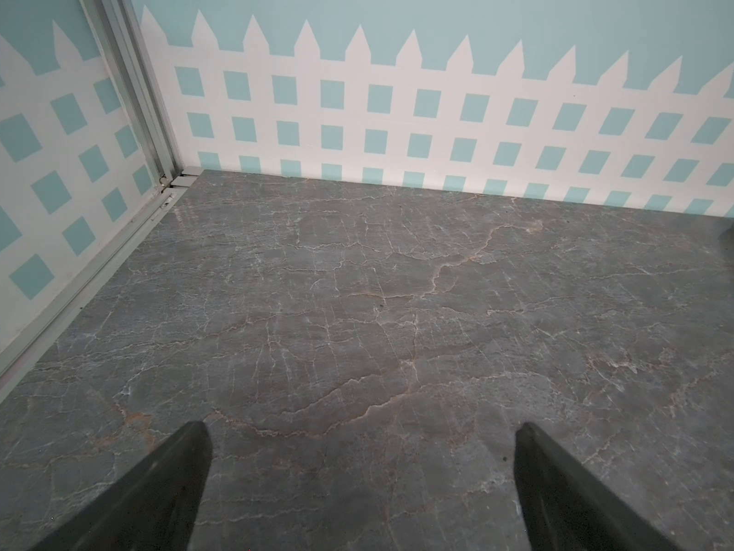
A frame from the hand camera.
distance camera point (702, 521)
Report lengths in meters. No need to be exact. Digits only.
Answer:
0.18
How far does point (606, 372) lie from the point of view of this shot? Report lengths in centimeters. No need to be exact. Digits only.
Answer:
24
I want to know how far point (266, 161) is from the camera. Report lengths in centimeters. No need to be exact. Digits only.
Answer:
44
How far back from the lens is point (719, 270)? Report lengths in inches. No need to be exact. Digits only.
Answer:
14
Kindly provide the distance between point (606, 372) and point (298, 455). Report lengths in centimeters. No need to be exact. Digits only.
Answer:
23
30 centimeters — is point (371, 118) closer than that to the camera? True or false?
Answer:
False
